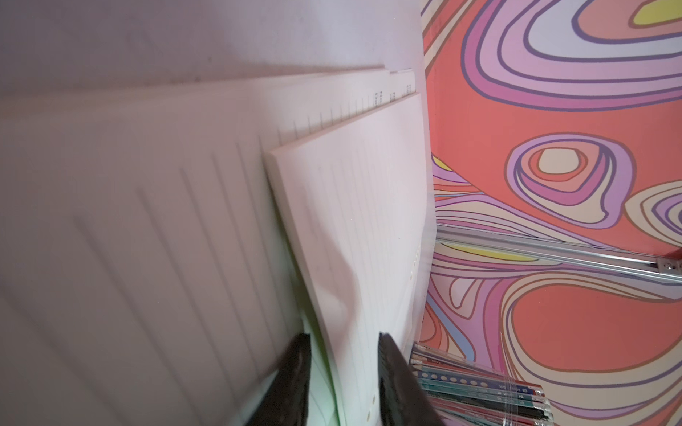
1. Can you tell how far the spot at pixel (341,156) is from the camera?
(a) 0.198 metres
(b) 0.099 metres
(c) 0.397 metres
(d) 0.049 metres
(b)
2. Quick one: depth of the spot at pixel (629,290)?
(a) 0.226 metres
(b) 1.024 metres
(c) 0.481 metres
(c)
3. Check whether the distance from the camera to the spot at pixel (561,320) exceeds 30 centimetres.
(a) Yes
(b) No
(a)
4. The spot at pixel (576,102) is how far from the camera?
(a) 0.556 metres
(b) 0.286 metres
(b)
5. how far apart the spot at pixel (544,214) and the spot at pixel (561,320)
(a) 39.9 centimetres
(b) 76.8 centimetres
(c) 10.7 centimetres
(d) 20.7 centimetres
(d)
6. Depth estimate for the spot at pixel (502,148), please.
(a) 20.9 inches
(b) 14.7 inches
(b)
